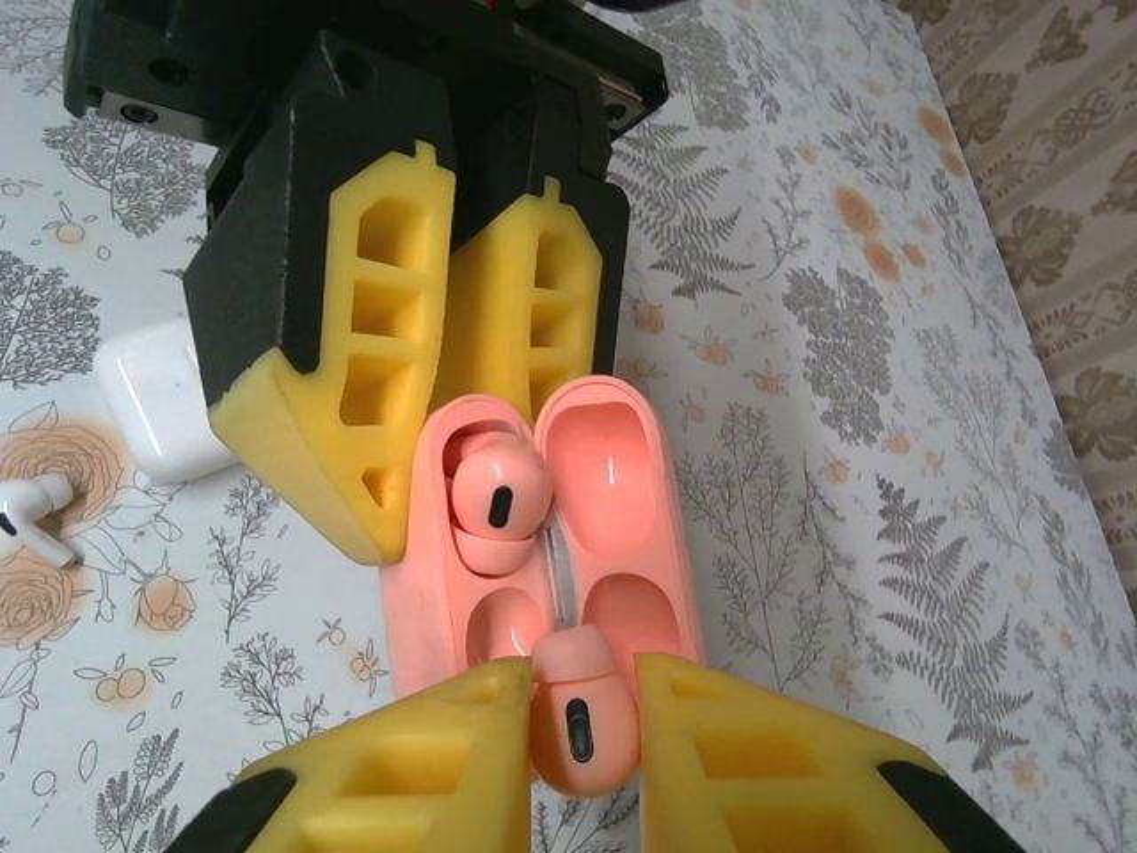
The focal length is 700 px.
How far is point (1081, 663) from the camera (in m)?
0.408
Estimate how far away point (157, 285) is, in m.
0.272
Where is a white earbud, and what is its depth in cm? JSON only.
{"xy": [41, 496], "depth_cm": 22.1}
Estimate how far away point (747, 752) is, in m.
0.072
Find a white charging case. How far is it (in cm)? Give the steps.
Position in the image: (148, 377)
Edge pixels: (135, 331), (187, 480)
Span in pixels = sqrt((187 - 135)^2 + (480 - 331)^2) = 158 px
Physical span: about 5.7 cm
Distance = focal length * physical span / span in pixels = 700 * 5.7 / 158 = 25.3 cm
